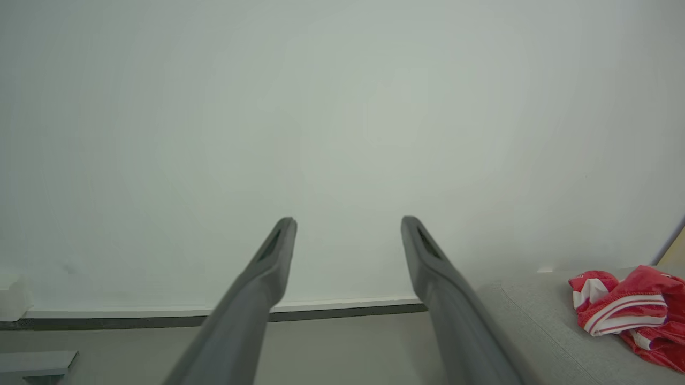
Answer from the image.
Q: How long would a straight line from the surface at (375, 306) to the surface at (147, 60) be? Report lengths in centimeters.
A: 80.4 centimetres
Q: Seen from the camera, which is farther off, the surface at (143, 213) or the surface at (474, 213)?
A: the surface at (474, 213)
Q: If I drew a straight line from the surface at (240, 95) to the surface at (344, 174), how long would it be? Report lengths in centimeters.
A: 26.8 centimetres
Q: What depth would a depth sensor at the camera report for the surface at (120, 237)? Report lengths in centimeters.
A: 54.0 centimetres
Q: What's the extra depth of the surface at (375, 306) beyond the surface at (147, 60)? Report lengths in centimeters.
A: 37.8 centimetres
